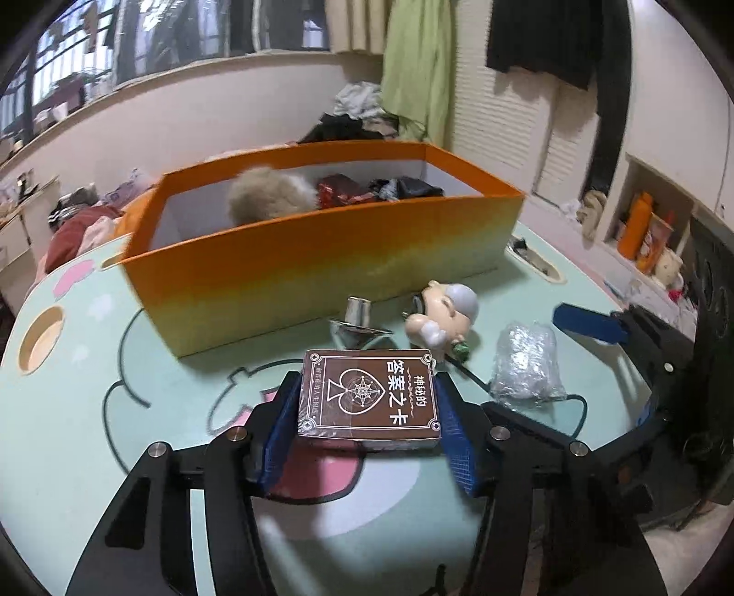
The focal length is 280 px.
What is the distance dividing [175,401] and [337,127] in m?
1.310

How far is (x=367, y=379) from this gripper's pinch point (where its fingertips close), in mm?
22

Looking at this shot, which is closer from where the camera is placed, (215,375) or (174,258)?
(174,258)

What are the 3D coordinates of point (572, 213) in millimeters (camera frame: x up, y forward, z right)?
(307, 701, 672)

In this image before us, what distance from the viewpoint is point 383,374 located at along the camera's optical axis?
0.366 ft

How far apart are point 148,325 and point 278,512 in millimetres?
141

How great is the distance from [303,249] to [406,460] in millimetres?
103

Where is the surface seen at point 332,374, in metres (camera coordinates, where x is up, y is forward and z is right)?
(-0.027, 0.111, -0.013)

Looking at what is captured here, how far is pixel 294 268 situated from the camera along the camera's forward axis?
0.412ft

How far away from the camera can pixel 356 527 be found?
86 millimetres

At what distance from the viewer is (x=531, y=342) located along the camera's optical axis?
0.127 meters

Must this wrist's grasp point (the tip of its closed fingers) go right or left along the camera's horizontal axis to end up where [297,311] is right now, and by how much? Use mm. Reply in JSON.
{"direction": "left", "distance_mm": 37}

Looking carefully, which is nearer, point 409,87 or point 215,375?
point 215,375

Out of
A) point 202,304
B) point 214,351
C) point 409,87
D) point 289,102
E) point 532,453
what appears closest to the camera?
point 532,453

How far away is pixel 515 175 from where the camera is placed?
85.5 centimetres

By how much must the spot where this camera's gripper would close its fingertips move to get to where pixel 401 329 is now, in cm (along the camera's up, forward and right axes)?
(2.3, 3.1, 2.1)

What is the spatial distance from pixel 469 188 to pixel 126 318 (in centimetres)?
28.8

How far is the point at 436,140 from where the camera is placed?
1.008 metres

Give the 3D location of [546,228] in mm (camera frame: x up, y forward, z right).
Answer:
(277, 808, 627)

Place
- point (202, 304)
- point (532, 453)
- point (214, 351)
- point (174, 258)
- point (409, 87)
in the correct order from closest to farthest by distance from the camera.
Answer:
point (532, 453) → point (174, 258) → point (202, 304) → point (214, 351) → point (409, 87)

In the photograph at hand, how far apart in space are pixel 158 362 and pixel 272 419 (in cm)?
10.0

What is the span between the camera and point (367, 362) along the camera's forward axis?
0.115 meters

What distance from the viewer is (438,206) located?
0.135 m

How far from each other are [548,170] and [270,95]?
126.8cm

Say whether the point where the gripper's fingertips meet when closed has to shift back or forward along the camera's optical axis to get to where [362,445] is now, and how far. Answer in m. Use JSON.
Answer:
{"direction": "back", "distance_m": 0.029}

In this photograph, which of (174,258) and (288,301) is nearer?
(174,258)

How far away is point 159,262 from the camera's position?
0.092 meters
